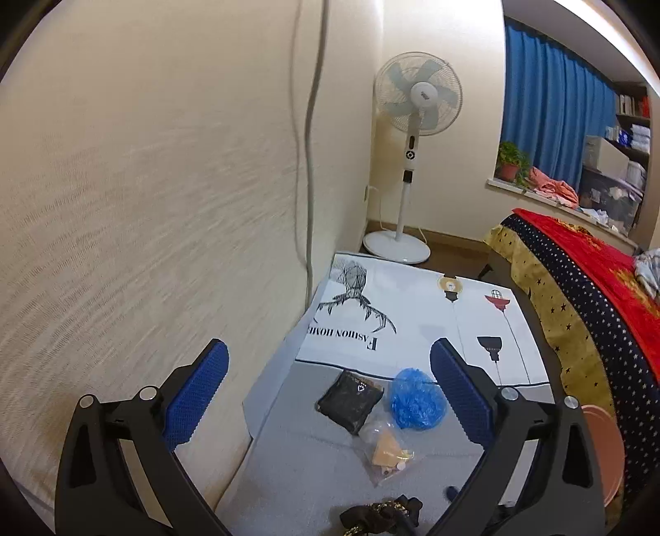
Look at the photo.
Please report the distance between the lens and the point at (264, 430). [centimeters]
It's roughly 26.7 centimeters from the lens.
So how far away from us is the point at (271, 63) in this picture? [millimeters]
I'd say 162 millimeters.
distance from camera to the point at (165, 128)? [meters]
I'd say 0.093 meters.
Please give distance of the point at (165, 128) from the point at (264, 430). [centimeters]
The distance is about 32.5 centimeters.
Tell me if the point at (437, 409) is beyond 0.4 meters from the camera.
No.
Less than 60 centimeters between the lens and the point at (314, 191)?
Yes.
